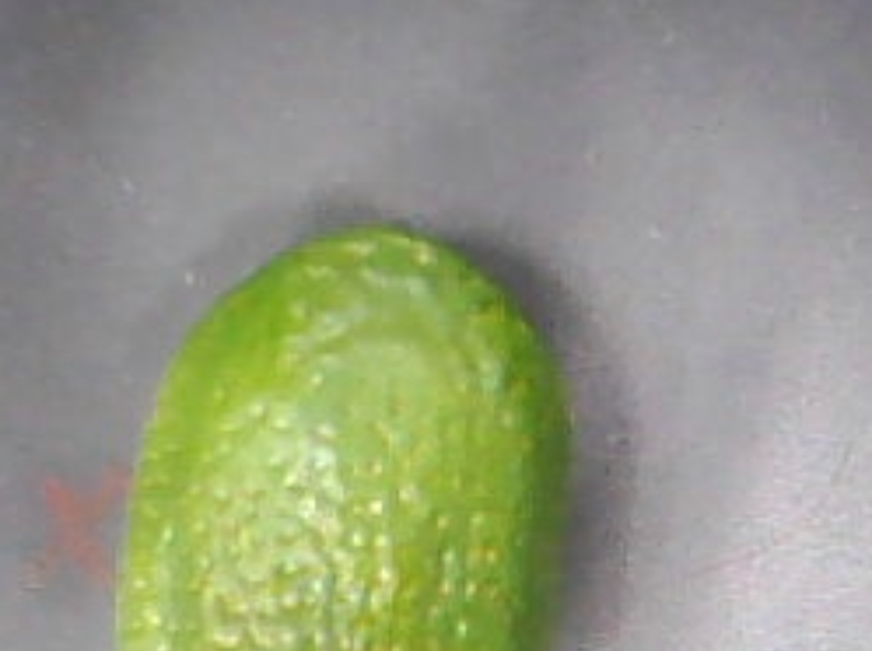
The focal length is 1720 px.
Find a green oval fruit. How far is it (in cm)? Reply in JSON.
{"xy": [351, 463], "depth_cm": 18.0}
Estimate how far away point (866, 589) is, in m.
0.222
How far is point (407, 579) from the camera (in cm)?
17.9
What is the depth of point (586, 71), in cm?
22.5
